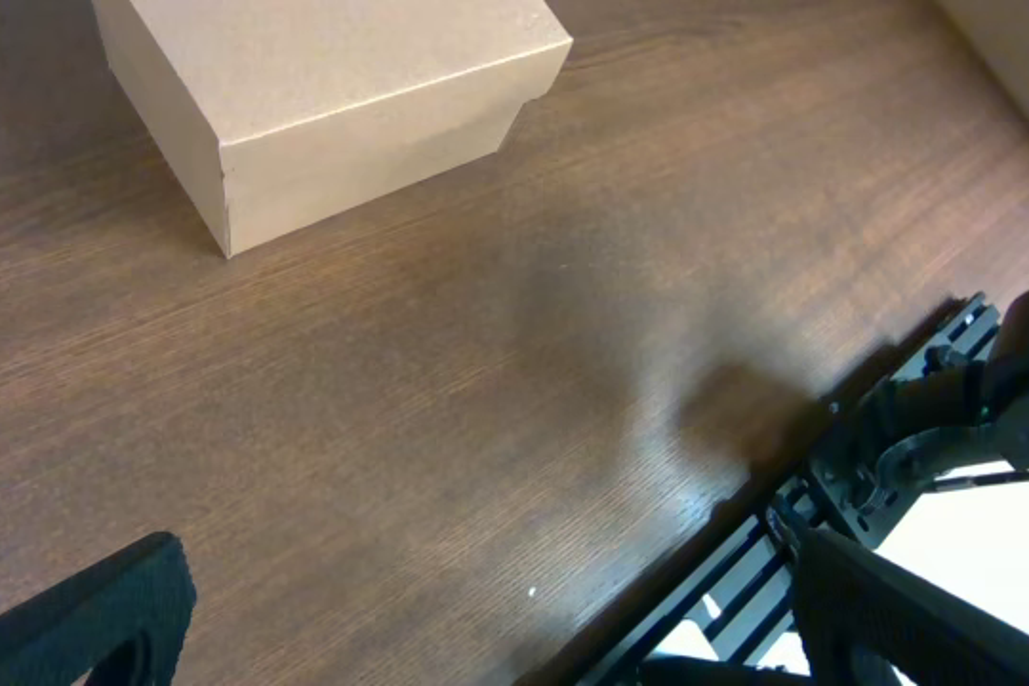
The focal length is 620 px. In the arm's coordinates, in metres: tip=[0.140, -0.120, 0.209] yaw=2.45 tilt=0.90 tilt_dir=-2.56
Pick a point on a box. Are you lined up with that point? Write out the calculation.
Box: pixel (313, 101)
Spot straight below the gripper: (328, 584)
Error right in the image ≈ -0.039 m
Error up in the image ≈ 0.186 m
Image right, in the arm's axes = (cos(yaw), sin(yaw)) = (cos(2.45), sin(2.45)) = (-0.770, 0.638)
Image up, in the arm's axes = (-sin(yaw), cos(yaw)) = (-0.638, -0.770)
Move = error right · image right + error up · image up = -0.039 · (-0.770, 0.638) + 0.186 · (-0.638, -0.770) = (-0.089, -0.168) m
Target = tip + move = (0.140, -0.120) + (-0.089, -0.168) = (0.051, -0.288) m
Length of the move = √((-0.089)² + (-0.168)²) = 0.190 m
Lined up (within 0.02 m)? 0.190 ≥ 0.02, so no
